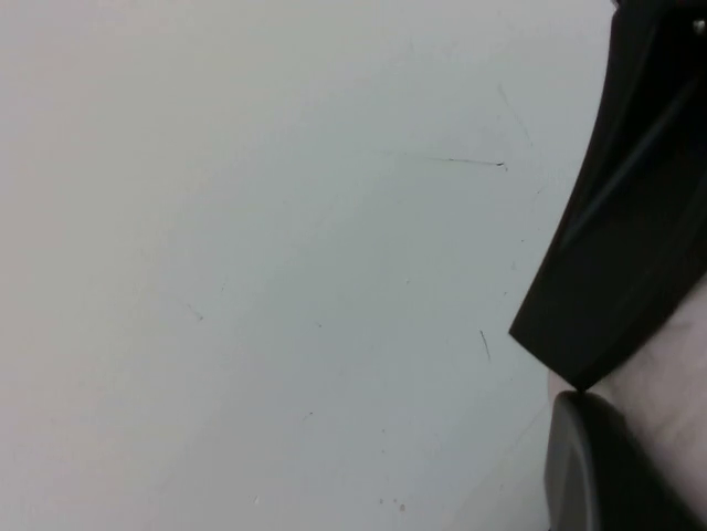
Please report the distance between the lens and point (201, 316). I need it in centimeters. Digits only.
51.1
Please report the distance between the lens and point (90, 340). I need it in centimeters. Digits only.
47.5
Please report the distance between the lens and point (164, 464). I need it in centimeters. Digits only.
49.7
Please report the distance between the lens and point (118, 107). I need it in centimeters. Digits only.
48.7
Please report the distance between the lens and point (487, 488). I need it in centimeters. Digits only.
63.5
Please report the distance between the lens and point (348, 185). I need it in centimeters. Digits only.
57.0
